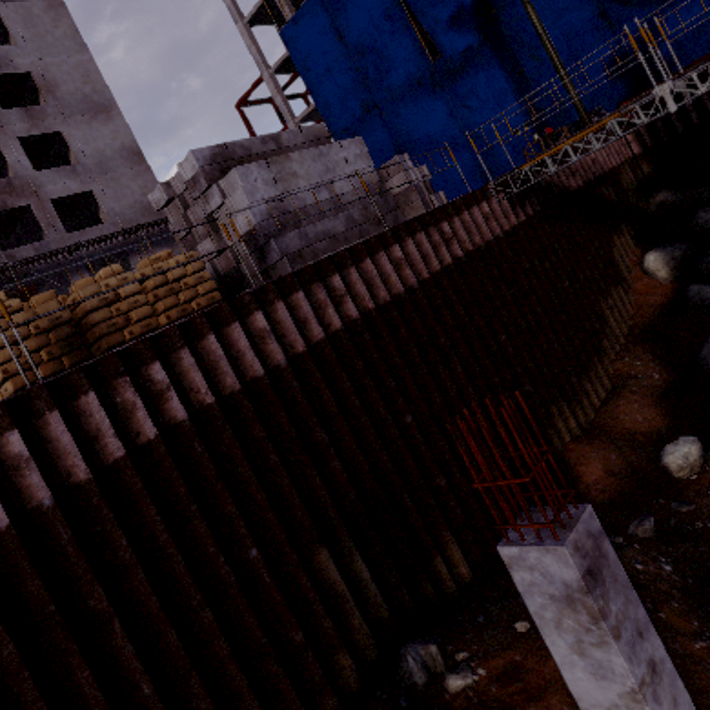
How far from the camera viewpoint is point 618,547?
9955mm

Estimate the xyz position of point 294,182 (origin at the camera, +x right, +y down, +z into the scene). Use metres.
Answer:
(-1.26, -3.42, 11.33)

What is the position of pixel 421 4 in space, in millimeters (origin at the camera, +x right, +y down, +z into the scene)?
(3323, -18546, 30832)

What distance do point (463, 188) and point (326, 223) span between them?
24294mm

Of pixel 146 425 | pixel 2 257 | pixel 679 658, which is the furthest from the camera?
pixel 2 257

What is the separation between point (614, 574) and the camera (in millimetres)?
5176

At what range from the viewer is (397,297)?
38.0ft

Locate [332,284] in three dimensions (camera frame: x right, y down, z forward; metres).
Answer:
(-0.46, -1.28, 10.41)

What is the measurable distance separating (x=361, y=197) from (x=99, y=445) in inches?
296

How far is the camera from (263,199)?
1065 cm

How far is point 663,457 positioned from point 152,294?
404 inches

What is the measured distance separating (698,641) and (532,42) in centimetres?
2830

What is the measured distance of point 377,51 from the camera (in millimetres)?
33507

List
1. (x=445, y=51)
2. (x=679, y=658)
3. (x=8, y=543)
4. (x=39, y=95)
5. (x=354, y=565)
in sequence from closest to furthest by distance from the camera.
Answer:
(x=8, y=543) → (x=679, y=658) → (x=354, y=565) → (x=445, y=51) → (x=39, y=95)

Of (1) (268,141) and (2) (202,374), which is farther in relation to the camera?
(1) (268,141)

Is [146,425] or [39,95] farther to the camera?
[39,95]

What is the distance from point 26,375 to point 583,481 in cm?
1109

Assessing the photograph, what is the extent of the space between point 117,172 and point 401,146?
17614mm

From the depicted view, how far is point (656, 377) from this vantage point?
16.1m

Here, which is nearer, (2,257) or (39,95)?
(2,257)

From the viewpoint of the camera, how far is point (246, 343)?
8.68 m

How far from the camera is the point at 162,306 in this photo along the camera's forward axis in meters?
9.02

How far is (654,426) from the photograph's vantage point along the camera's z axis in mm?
14479
